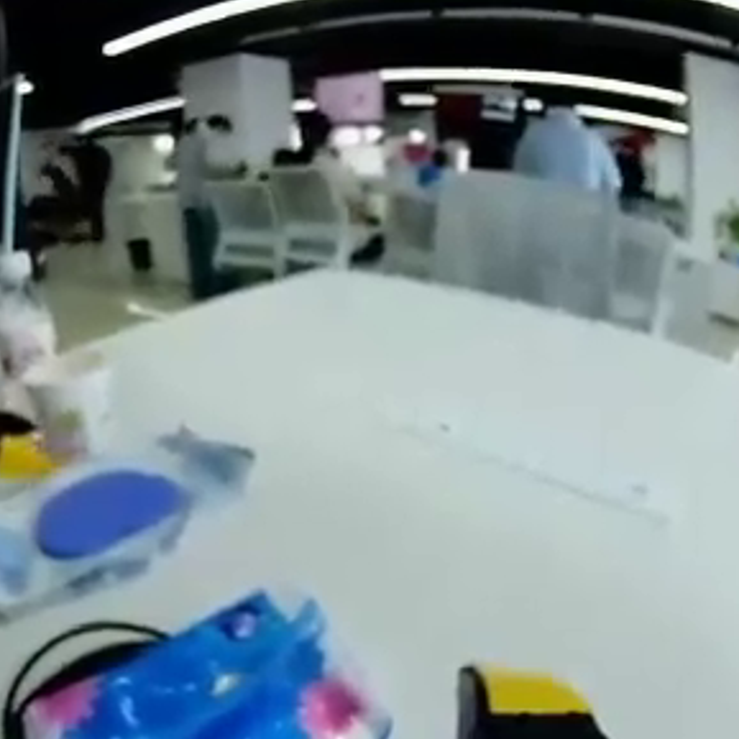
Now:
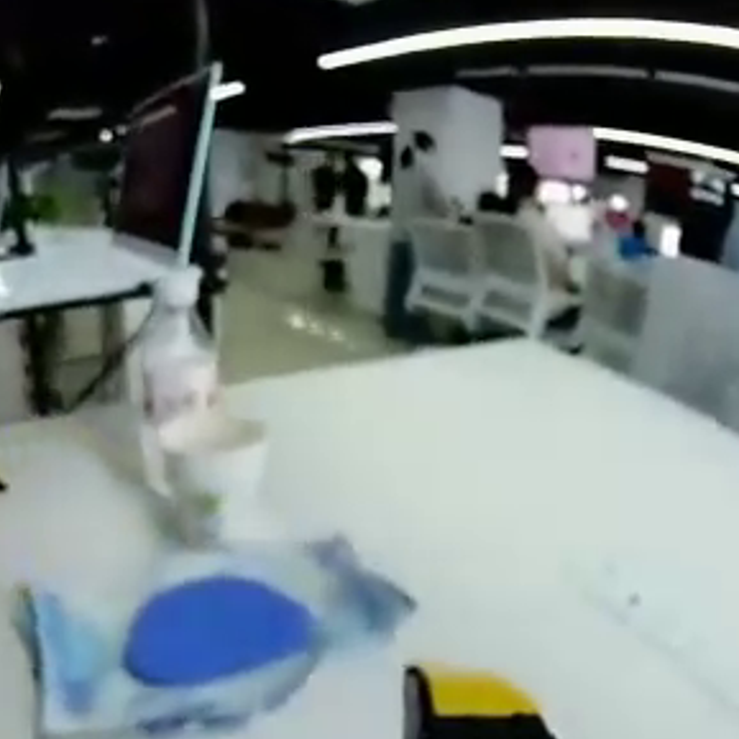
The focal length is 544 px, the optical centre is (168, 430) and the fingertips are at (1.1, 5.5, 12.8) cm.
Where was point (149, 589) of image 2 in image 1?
[43, 496]
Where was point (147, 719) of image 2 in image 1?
[72, 579]
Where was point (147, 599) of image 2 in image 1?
[43, 503]
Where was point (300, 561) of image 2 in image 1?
[156, 450]
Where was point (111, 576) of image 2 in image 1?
[9, 495]
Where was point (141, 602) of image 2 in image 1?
[40, 506]
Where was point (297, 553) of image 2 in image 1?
[152, 446]
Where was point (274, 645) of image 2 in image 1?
[154, 510]
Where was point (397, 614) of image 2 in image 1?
[242, 468]
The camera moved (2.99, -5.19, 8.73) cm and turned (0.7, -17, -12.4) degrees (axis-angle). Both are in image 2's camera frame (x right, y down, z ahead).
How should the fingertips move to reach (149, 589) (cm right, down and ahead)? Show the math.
In image 1: (43, 496)
Lens distortion: small
With the camera's turn undone = (43, 496) rotated by (-0.7, 17, 12.4) degrees = (194, 490)
Disparity in y = 490 - 589 = -99 px
Pixels from centre = 490 - 430 = 60 px
Depth = (focal length * move down - pixels from centre * move ahead) / disparity = (544 * (-5.19) - 60 * 8.73) / (-99) = (-2823.36 - 523.8) / (-99) = -3347.16 / (-99) = 33.8 cm
Right of the camera ≈ -1.2 cm
Down from the camera ≈ 10.1 cm
From the fingertips = (right, down, depth) - fingertips = (-1.2, 10.1, 33.8) - (1.1, 5.5, 12.8) = (-2.3, 4.6, 21.0) cm
Between the fingers? no
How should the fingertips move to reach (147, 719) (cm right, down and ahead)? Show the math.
In image 1: (72, 579)
Lens distortion: too large to triangulate
Estimated depth ≈ 24.3 cm
Right of the camera ≈ -1.1 cm
Down from the camera ≈ 14.4 cm
From the fingertips = (right, down, depth) - fingertips = (-1.1, 14.4, 24.3) - (1.1, 5.5, 12.8) = (-2.2, 8.9, 11.5) cm
Between the fingers? no
